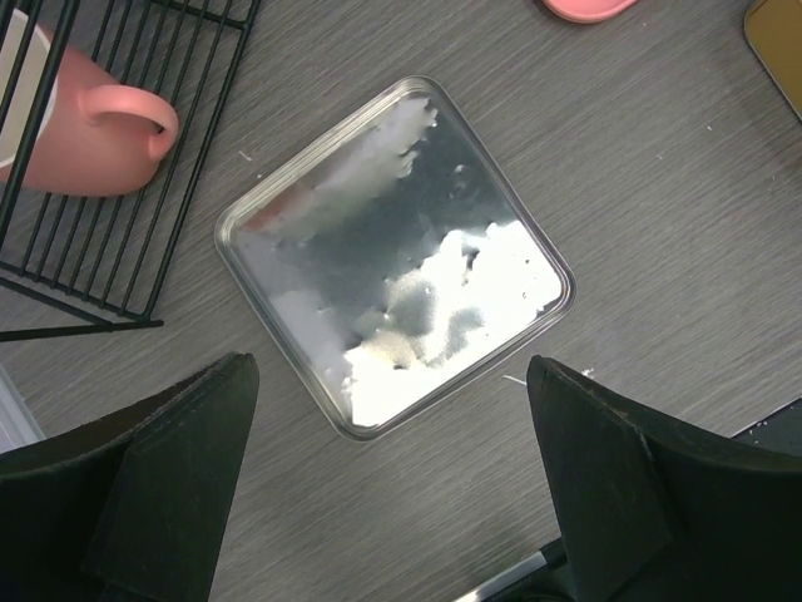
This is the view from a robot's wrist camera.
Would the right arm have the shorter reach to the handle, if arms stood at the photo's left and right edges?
no
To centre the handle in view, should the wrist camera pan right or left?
left
